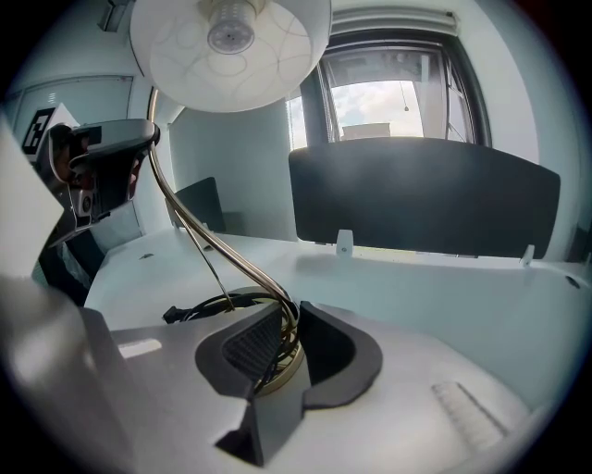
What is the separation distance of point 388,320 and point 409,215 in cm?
20.2

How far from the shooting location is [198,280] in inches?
10.44

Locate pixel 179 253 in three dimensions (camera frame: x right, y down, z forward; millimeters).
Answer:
(-424, 64, 422)

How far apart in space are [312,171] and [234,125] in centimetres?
57.7

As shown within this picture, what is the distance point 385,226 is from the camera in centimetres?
26.2

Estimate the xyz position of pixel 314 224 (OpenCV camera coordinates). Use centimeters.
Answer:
(4.6, -2.7, 34.2)

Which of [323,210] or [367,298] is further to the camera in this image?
[323,210]

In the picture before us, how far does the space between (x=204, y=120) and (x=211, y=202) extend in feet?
1.975

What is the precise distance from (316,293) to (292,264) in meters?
0.106

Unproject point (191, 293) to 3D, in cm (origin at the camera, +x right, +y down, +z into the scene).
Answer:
(-20.9, 11.4, 22.9)

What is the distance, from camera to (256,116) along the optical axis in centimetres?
48.8

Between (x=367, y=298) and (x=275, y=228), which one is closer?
(x=367, y=298)

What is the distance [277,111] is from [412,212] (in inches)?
23.03

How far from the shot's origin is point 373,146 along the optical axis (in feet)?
0.719

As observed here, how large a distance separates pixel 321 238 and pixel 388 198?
17.6 cm

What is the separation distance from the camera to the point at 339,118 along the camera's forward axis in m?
0.493

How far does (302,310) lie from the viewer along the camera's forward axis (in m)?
0.092

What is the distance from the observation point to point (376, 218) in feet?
0.873

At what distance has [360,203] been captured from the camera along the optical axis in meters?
0.271

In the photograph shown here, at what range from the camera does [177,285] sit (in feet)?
0.813

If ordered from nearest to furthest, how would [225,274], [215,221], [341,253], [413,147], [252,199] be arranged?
1. [413,147]
2. [225,274]
3. [341,253]
4. [215,221]
5. [252,199]

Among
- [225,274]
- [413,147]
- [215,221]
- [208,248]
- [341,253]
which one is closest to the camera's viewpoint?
[413,147]

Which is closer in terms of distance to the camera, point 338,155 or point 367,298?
point 367,298
